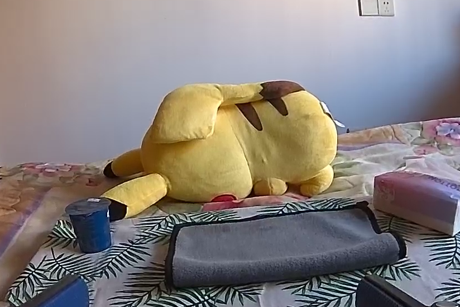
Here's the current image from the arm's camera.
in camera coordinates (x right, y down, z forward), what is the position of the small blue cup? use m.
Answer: (-0.188, 0.056, 0.557)
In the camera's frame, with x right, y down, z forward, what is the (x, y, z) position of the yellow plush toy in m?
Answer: (0.024, -0.064, 0.766)
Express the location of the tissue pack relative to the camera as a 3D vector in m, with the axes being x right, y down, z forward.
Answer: (0.287, 0.026, 0.549)
